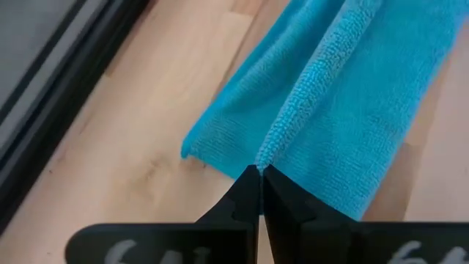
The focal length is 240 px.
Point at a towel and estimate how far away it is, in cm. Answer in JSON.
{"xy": [339, 50], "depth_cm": 13.0}
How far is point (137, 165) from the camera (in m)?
0.161
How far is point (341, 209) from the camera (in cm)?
12.3
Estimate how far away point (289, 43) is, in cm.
14.8
